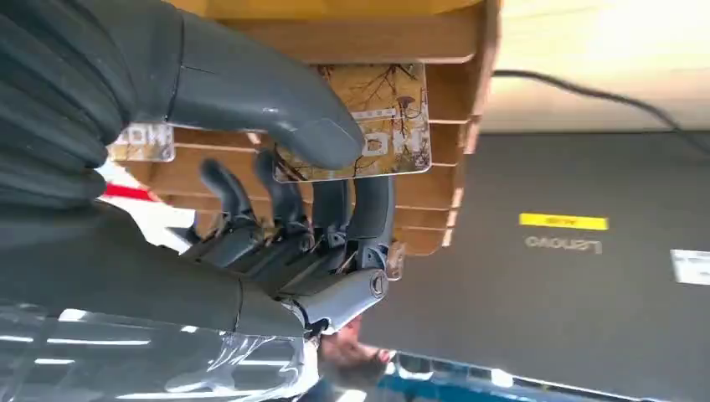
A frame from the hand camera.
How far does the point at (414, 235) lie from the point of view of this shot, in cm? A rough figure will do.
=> 27 cm
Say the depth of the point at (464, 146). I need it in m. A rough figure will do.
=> 0.19 m
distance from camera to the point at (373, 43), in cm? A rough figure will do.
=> 14 cm
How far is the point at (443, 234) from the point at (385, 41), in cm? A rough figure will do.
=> 16 cm
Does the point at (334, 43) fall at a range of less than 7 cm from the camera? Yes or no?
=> no
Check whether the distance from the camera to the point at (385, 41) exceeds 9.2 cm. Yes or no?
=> yes
